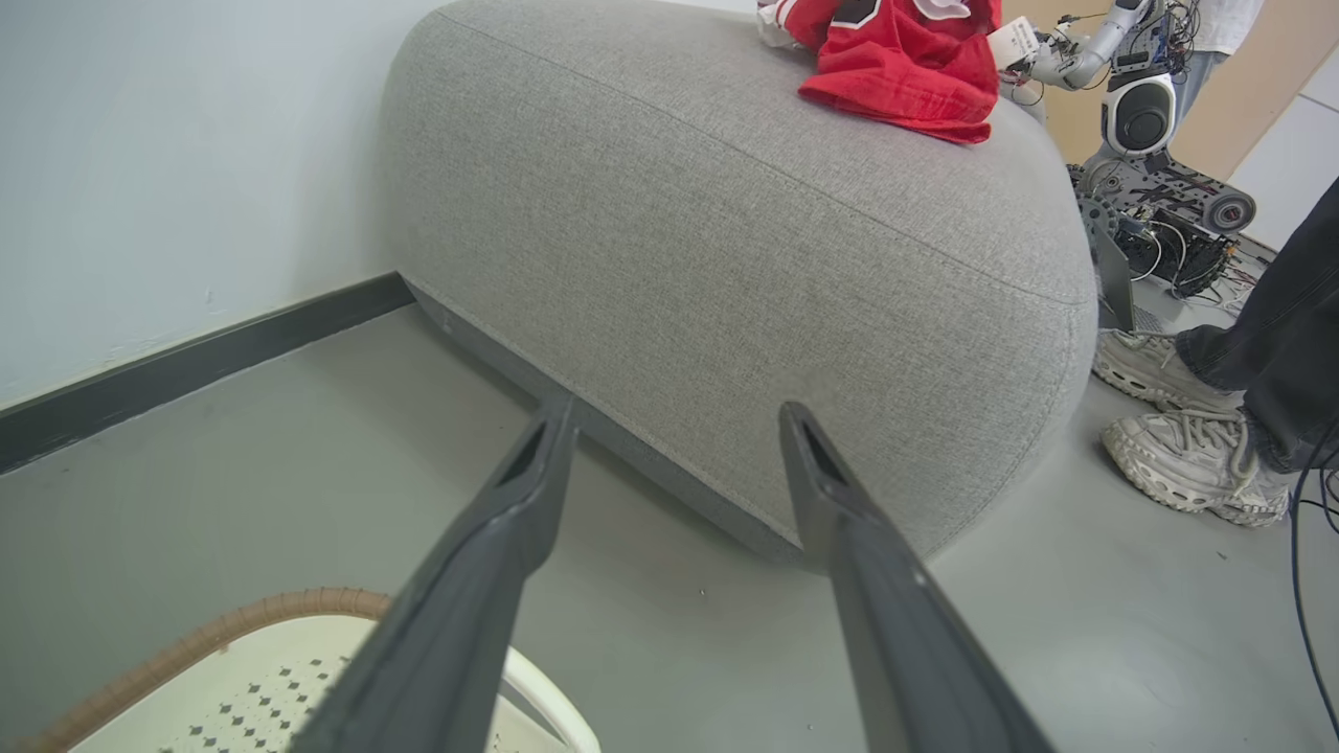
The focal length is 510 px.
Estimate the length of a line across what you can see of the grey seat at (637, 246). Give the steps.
Real size: about 50.0 cm
Opposite edges: (382, 162), (1080, 392)
Apparent size = sqrt((1080 - 382)^2 + (392 - 162)^2) = 735 px
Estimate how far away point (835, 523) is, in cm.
9.4
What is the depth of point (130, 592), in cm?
30.0
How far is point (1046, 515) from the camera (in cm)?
60.6
